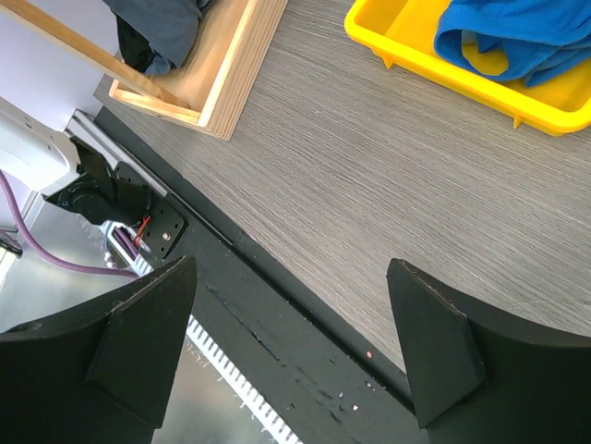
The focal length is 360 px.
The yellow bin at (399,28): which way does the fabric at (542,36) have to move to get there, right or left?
Left.

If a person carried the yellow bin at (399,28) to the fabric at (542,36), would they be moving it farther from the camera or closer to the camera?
Closer.

